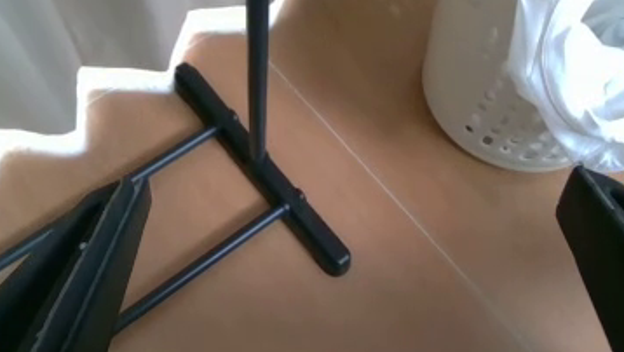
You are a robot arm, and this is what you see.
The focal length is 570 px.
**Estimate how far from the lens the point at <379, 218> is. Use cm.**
85.2 centimeters

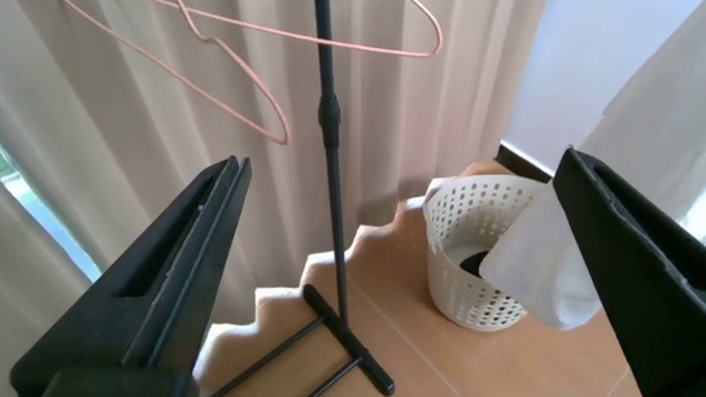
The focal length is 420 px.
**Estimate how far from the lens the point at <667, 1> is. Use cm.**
103.1 centimeters

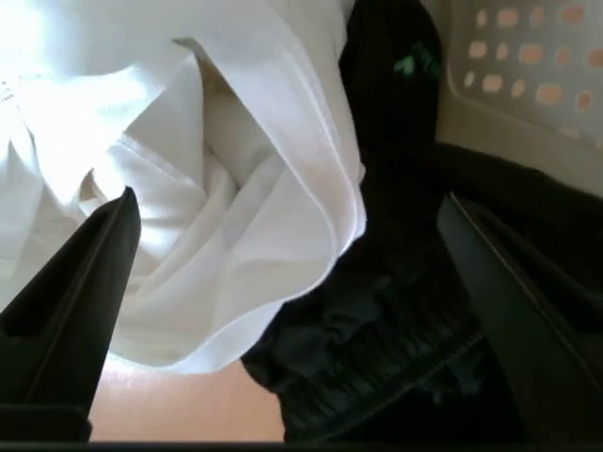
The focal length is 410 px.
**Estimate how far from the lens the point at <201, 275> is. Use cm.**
19.2 centimeters

